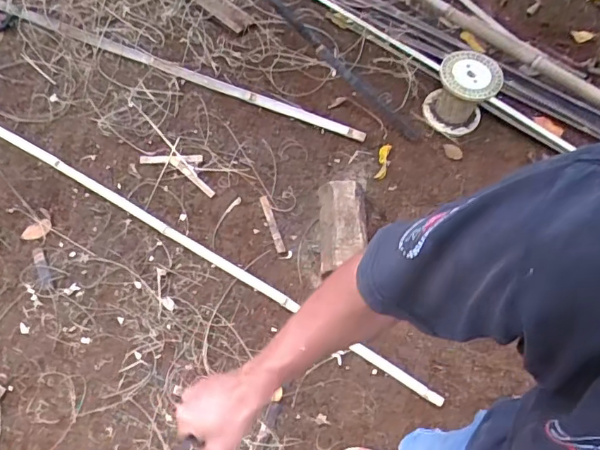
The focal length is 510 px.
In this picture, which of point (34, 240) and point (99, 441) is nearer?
point (99, 441)

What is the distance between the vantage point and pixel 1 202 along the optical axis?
156.4cm

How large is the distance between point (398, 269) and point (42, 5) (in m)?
2.046

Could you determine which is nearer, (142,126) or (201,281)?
(201,281)

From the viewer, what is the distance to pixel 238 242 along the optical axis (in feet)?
5.124

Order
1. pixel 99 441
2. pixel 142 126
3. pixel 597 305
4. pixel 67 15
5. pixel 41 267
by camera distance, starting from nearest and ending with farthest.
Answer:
pixel 597 305, pixel 99 441, pixel 41 267, pixel 142 126, pixel 67 15

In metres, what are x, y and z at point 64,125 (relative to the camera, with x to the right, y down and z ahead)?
(-0.805, -0.339, 1.695)

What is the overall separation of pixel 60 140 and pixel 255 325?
0.925 metres

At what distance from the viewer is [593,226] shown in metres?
0.231

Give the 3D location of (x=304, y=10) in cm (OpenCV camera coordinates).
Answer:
(1.4, -77.1, 182.7)

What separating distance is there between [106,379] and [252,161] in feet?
2.601

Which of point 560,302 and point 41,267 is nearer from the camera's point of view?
point 560,302

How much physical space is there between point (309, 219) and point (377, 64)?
59.6cm

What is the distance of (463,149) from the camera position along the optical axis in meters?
1.661

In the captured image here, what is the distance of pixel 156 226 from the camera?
5.125 feet

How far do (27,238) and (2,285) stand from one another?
15.6 cm

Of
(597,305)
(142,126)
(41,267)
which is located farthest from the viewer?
(142,126)

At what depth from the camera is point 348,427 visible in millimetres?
1357

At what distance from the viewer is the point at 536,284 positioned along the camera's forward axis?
255 millimetres

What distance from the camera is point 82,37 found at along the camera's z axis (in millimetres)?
1868

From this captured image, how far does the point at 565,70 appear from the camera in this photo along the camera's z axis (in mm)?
1687

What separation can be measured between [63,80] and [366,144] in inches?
43.33

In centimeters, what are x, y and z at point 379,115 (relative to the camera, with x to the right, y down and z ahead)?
(26.0, -36.0, 168.6)
